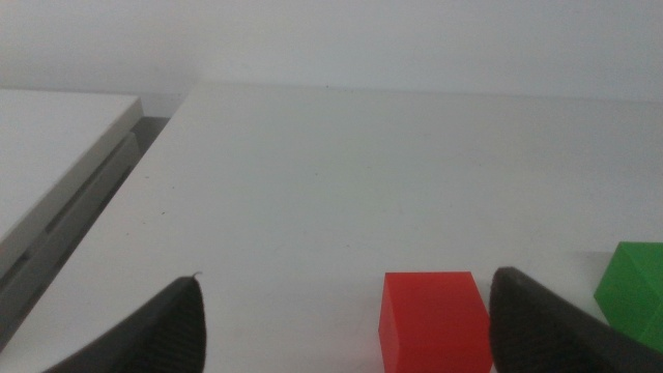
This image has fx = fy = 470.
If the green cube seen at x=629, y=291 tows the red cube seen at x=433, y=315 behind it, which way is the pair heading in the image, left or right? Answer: right
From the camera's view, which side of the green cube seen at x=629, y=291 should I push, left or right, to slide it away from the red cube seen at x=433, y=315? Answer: left
